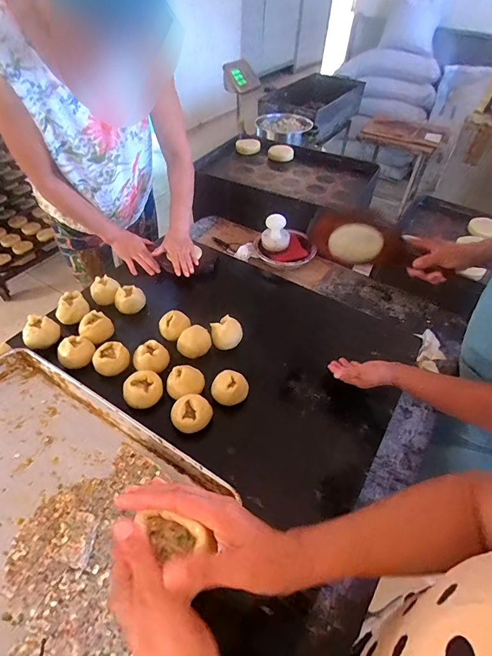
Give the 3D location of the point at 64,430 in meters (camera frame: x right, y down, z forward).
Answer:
(-0.362, 0.204, 0.716)

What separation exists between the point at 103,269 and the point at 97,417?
0.677 m

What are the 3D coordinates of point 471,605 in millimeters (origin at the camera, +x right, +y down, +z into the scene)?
(140, 173, 224)

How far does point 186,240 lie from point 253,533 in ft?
2.970

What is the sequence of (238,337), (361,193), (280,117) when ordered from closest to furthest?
1. (238,337)
2. (361,193)
3. (280,117)

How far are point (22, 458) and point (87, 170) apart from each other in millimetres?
689

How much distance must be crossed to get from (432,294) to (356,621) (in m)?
0.827

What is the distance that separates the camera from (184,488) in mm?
323

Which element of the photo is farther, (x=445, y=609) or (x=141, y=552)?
(x=141, y=552)

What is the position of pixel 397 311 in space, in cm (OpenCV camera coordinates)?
(42.6, -4.6, 101.5)

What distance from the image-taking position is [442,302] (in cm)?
104.6

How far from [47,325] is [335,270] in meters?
0.813

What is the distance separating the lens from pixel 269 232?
1.067m

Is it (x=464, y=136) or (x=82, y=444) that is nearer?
(x=82, y=444)

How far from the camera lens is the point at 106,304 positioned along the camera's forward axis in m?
0.940

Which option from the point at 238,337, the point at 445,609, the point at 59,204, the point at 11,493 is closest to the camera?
the point at 445,609

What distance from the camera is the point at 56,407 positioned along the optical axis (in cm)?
74.8

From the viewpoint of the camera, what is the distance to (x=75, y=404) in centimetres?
75.1

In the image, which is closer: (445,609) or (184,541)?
(445,609)

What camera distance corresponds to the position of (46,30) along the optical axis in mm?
737

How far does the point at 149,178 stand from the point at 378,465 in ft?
3.242

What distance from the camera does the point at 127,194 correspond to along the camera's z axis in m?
1.033

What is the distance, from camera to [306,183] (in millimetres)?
1250
